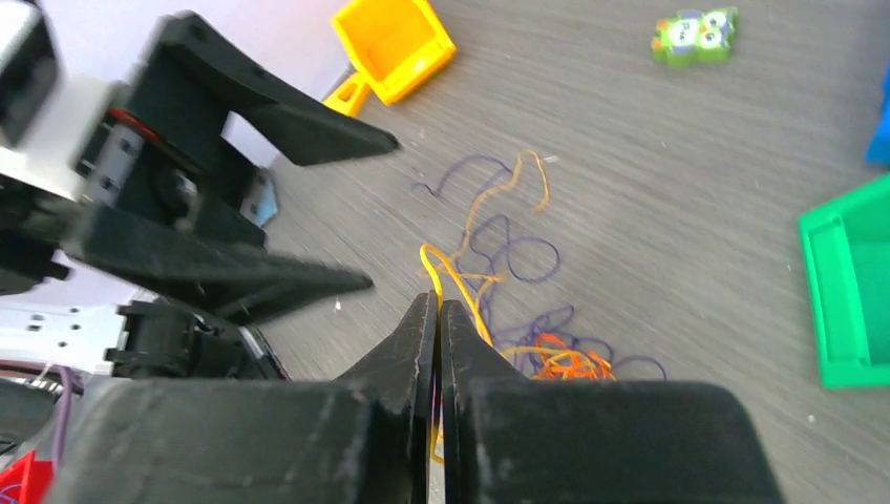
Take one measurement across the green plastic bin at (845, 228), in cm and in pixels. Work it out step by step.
Actual span ~ 12.2 cm
Edges: (844, 195), (844, 386)
Apparent span = 386 - 195 = 191 px
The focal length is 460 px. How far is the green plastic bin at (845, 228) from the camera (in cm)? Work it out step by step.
Depth = focal length * actual span / apparent span = 460 * 12.2 / 191 = 29.4 cm
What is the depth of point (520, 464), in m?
0.031
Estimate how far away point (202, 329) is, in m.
0.572
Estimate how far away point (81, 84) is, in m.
0.196
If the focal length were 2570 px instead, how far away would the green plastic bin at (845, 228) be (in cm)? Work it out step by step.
Depth = focal length * actual span / apparent span = 2570 * 12.2 / 191 = 164.2 cm
